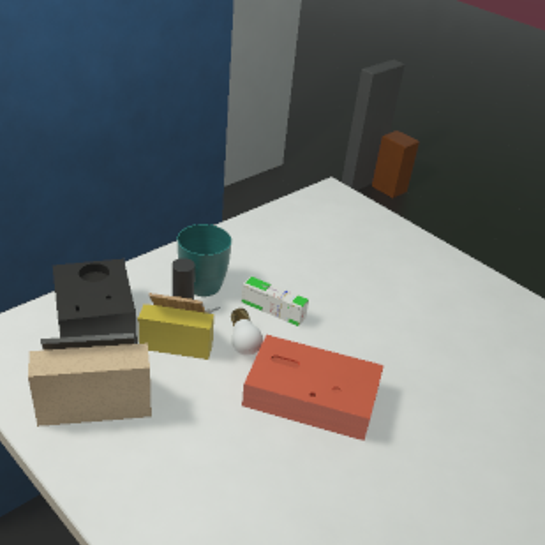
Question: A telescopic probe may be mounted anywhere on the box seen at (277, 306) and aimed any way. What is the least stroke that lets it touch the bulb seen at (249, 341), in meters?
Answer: 0.04

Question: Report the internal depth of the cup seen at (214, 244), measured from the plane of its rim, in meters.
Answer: 0.08

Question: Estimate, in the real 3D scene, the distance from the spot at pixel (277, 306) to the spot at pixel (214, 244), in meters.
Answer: 0.14

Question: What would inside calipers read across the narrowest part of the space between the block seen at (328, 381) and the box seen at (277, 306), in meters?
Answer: 0.08

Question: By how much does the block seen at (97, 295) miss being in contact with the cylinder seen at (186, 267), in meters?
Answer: 0.06

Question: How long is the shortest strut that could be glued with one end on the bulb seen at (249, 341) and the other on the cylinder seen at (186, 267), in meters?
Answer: 0.06

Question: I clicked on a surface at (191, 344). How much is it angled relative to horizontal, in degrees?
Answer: 90

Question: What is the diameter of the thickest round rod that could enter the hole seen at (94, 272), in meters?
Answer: 0.04

